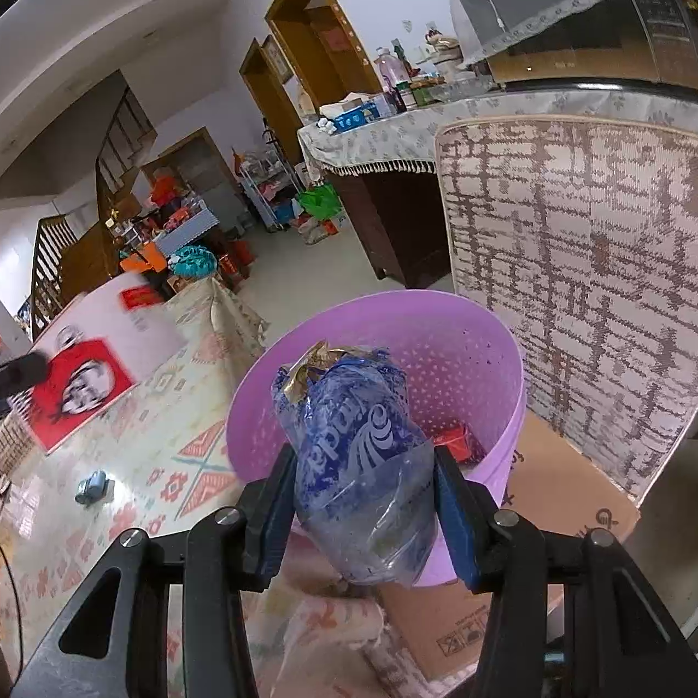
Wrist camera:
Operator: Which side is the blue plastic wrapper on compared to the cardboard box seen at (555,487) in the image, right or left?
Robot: left
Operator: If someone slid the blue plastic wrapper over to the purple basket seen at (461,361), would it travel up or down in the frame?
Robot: up
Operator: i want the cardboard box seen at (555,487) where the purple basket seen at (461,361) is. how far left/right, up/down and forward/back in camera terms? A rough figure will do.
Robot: left by 144 mm, up by 151 mm, back by 45 mm
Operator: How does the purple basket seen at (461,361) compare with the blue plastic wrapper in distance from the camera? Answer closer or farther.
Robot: farther
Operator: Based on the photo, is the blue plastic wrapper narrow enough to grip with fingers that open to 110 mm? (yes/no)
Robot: yes
